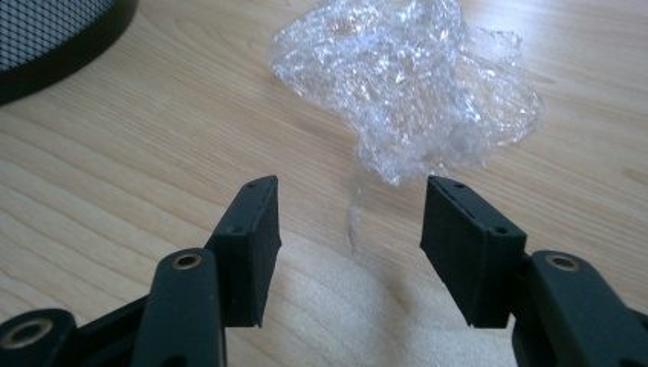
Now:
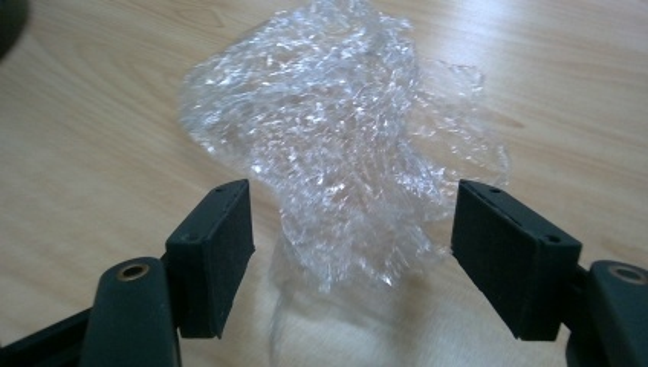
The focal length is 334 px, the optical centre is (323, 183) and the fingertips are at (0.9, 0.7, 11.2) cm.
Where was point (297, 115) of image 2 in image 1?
[366, 63]
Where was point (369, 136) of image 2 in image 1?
[424, 78]
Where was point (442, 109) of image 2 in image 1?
[483, 64]
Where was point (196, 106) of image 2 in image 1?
[284, 57]
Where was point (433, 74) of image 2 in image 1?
[476, 38]
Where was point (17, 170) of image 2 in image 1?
[146, 109]
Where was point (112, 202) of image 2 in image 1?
[220, 132]
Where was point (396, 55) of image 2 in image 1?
[446, 16]
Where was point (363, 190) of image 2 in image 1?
[420, 117]
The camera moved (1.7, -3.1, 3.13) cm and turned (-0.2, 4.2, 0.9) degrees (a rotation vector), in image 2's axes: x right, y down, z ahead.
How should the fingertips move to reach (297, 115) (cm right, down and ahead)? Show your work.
Match in image 1: (366, 63)
Lens distortion: small
With the camera's turn undone = (366, 63) rotated by (0.2, -4.2, -0.9) degrees = (339, 62)
Parallax in y = 62 - 115 = -53 px
Pixels from centre = 62 - 183 = -121 px
Depth = (focal length × move down - pixels from centre × move ahead) / parallax = (334 × (-3.1) - (-121) × 3.13) / (-53) = (-1035.4 - (-378.73)) / (-53) = -656.67 / (-53) = 12.4 cm
Right of the camera = (x - centre x) × depth / focal length = (297 - 323) × 12.4 / 334 = -1.0 cm
Down from the camera = (y - centre y) × depth / focal length = (115 - 183) × 12.4 / 334 = -2.5 cm
From the fingertips = (right, down, depth) - fingertips = (-1.0, -2.5, 12.4) - (0.9, 0.7, 11.2) = (-1.9, -3.2, 1.2) cm
If I closed now, would that point be between the fingertips? no
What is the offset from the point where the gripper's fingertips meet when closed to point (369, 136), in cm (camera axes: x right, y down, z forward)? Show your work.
Match in image 1: (424, 78)
Lens distortion: small
With the camera's turn undone = (424, 78) rotated by (0.2, -4.2, -0.9) degrees = (396, 77)
Parallax in y = 77 - 136 = -59 px
Pixels from centre = 77 - 183 = -106 px
Depth = (focal length × move down - pixels from centre × move ahead) / parallax = (334 × (-3.1) - (-106) × 3.13) / (-59) = (-1035.4 - (-331.78)) / (-59) = -703.62 / (-59) = 11.9 cm
Right of the camera = (x - centre x) × depth / focal length = (369 - 323) × 11.9 / 334 = 1.6 cm
Down from the camera = (y - centre y) × depth / focal length = (136 - 183) × 11.9 / 334 = -1.7 cm
From the fingertips = (right, down, depth) - fingertips = (1.6, -1.7, 11.9) - (0.9, 0.7, 11.2) = (0.7, -2.4, 0.7) cm
If I closed now, would that point be between the fingertips? no
